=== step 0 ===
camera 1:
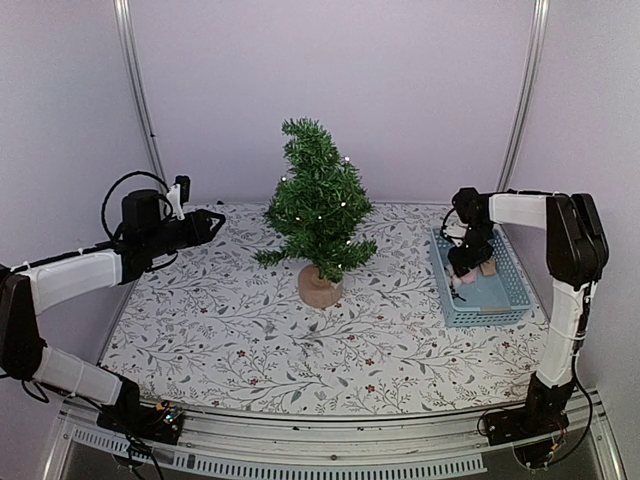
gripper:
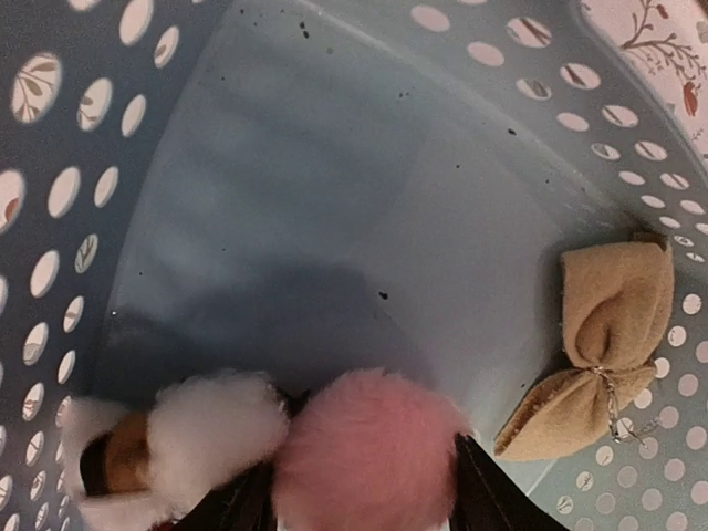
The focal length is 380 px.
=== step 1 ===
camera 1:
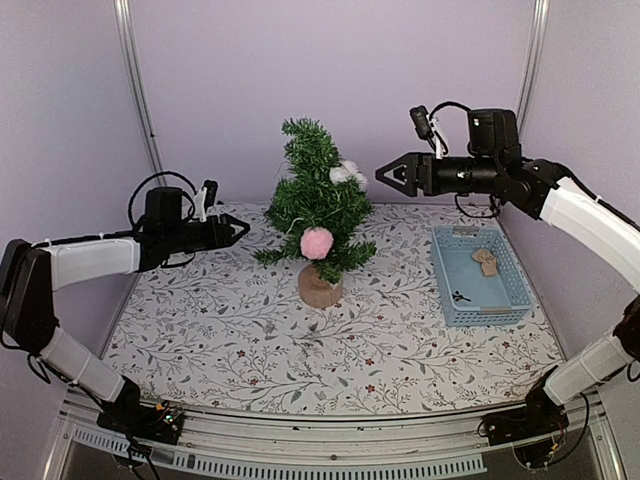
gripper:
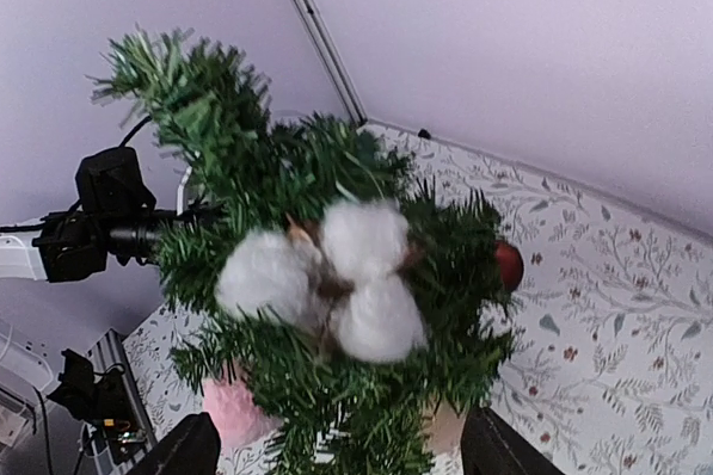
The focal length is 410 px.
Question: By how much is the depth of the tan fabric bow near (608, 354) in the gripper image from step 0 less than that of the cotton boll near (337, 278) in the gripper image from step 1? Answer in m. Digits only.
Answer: 0.050

